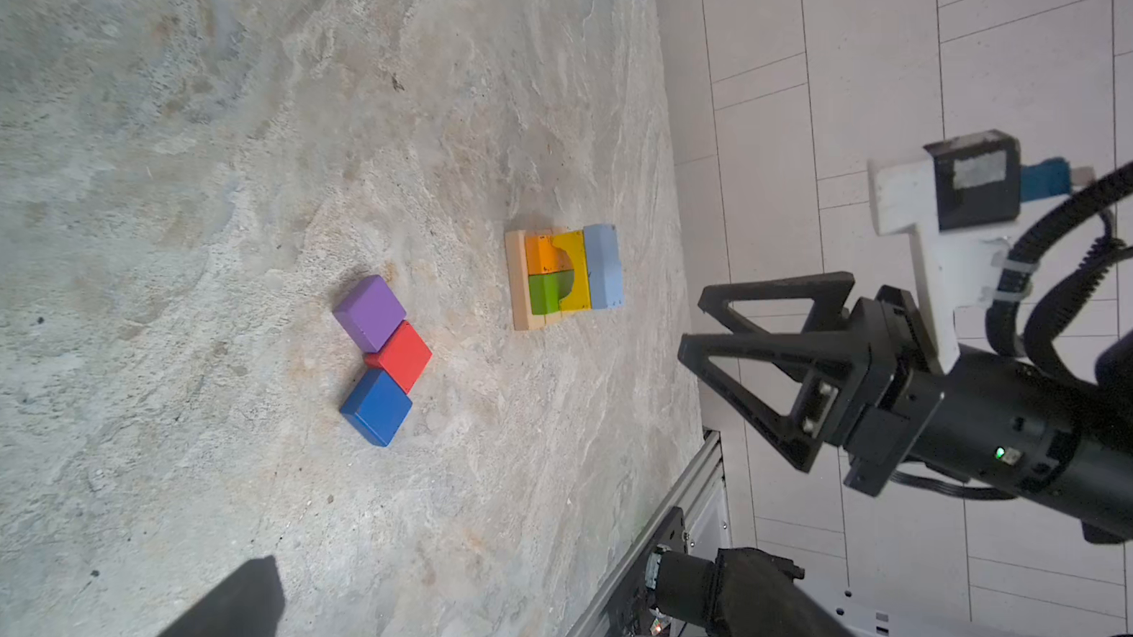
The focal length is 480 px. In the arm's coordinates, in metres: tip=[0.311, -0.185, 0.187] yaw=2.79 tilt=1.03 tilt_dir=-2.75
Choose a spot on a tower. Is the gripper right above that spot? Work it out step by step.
Tower: pixel (566, 276)
Spot straight below the gripper: (171, 480)
Offset right in the picture ≈ 0.248 m
Offset up in the picture ≈ 0.114 m
Picture right, in the arm's axes = (cos(yaw), sin(yaw)) = (cos(2.79), sin(2.79)) = (-0.939, 0.344)
Picture up, in the arm's axes = (-sin(yaw), cos(yaw)) = (-0.344, -0.939)
Move = offset right × picture right + offset up × picture up = 0.248 × (-0.939, 0.344) + 0.114 × (-0.344, -0.939) = (-0.272, -0.022) m
New position = tip + move = (0.311, -0.185) + (-0.272, -0.022) = (0.039, -0.207) m
Distance to move = √((-0.272)² + (-0.022)²) = 0.273 m
Lined up (within 0.02 m)? 0.273 ≥ 0.02, so no
